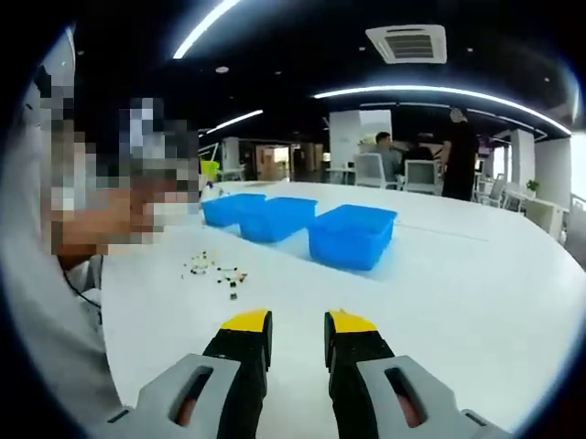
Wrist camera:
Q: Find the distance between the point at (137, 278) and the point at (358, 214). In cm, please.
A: That's roughly 44.8 centimetres.
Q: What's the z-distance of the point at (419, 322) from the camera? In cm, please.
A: Depth: 15.1 centimetres.
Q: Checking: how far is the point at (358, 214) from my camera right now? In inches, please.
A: Roughly 15.9 inches.
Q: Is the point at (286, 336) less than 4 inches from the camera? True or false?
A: false
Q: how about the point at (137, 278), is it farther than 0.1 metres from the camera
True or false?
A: true
